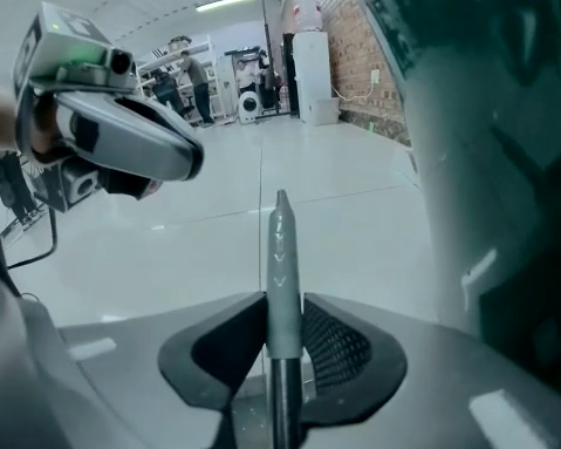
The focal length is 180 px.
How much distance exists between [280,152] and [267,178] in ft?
1.03

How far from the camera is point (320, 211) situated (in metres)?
0.45

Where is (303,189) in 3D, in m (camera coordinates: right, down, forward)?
(0.075, -0.113, 0.556)

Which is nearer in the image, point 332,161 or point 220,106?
point 332,161

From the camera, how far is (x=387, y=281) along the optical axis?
0.901ft

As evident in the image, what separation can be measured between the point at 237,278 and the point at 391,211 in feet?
1.31

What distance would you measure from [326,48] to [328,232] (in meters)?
1.68

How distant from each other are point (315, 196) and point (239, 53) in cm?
499.6

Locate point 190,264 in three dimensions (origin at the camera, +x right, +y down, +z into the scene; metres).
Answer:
(-0.202, 0.092, 0.374)

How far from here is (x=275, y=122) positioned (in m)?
1.81

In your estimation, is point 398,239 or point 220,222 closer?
point 398,239

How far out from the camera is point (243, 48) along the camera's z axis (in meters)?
3.08

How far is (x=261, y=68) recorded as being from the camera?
3395mm

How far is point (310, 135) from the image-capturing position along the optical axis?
111.9 centimetres

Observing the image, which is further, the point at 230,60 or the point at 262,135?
the point at 230,60

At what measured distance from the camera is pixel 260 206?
514 mm

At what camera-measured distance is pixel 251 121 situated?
2032mm

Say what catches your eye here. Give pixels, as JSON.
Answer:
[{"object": "handle", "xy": [280, 253]}]
